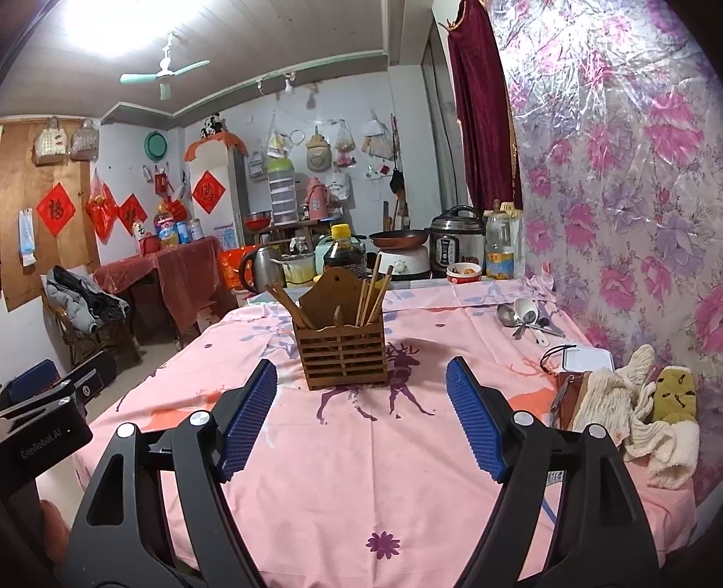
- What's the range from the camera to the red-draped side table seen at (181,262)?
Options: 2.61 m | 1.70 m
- 1.70 m
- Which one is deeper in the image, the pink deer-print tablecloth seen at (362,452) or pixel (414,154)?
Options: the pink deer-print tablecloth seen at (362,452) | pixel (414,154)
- pixel (414,154)
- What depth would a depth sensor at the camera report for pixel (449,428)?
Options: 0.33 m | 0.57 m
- 0.33 m
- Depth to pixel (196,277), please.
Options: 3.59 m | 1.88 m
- 1.88 m
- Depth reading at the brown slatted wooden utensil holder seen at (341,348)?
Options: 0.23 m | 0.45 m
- 0.45 m
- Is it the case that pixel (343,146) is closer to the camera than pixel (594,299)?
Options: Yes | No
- No
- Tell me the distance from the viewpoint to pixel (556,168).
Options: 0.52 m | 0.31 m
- 0.52 m
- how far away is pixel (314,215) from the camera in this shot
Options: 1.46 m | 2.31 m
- 2.31 m
